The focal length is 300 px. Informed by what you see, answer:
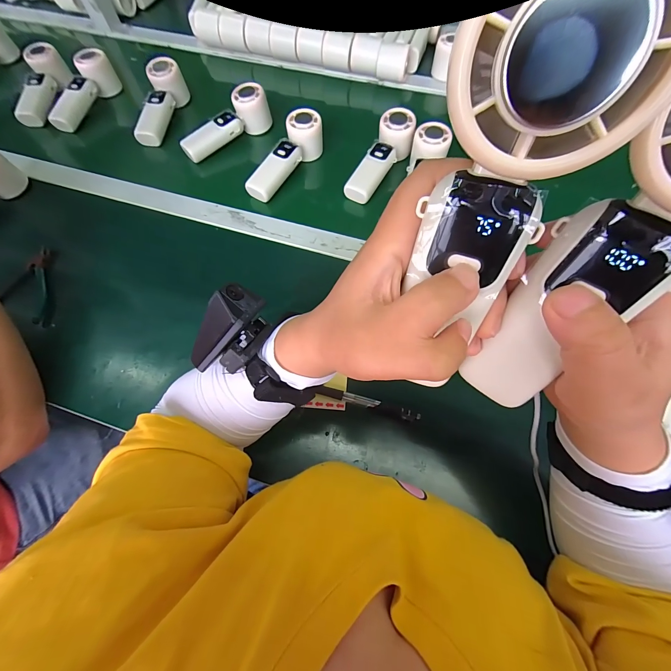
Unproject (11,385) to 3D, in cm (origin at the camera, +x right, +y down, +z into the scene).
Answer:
(-33.6, 5.2, 31.2)

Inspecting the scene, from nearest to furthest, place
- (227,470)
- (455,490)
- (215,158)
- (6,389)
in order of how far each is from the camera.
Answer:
(227,470) < (6,389) < (455,490) < (215,158)

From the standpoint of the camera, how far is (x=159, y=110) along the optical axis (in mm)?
521

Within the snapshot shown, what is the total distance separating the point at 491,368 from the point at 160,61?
2.407ft

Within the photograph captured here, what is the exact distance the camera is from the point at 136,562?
0.148 meters

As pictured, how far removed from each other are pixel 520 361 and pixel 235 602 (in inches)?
7.46

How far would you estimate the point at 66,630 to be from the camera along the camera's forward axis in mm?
124

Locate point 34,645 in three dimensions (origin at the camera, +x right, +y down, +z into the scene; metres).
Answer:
(-0.119, 0.122, 0.119)

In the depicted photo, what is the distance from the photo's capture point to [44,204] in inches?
19.12

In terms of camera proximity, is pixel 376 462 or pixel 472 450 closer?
pixel 376 462

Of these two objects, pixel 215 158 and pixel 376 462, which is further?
pixel 215 158

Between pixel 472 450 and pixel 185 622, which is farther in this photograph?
pixel 472 450

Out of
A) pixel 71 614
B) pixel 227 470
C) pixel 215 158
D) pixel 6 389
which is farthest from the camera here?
pixel 215 158

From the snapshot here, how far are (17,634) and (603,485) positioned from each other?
0.980 ft

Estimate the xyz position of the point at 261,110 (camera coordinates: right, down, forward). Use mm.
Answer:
(-127, -385, 516)

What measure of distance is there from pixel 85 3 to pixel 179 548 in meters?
1.033

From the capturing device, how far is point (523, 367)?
0.157m

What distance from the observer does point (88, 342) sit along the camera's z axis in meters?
0.391

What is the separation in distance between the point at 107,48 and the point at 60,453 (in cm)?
91.1

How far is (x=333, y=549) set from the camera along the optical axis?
0.188 metres

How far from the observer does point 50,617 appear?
12.6 centimetres

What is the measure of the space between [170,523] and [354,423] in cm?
33.0

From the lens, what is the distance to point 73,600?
0.131 metres
